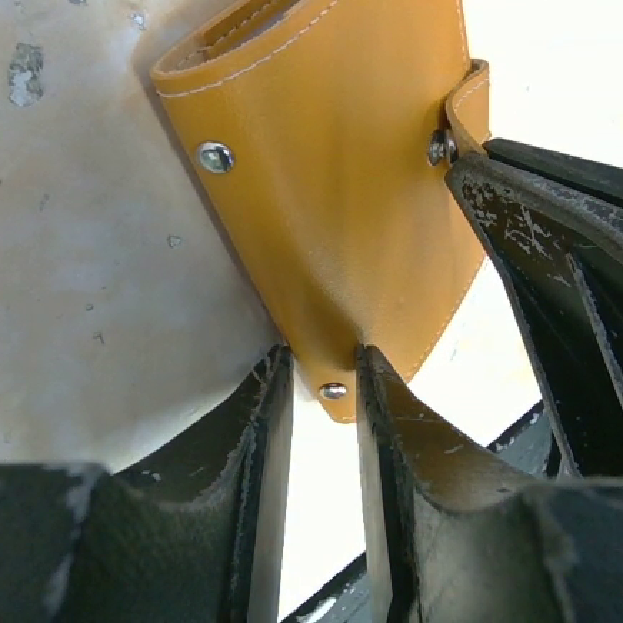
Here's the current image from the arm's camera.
how far sideways is the card holder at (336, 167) from the tool tip
Measure in m. Format: JSON Count right as positive.
=> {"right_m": 0.003}
What is the projected distance from the fingertips to the card holder along the approach direction (m)? Format: JSON
=> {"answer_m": 0.014}
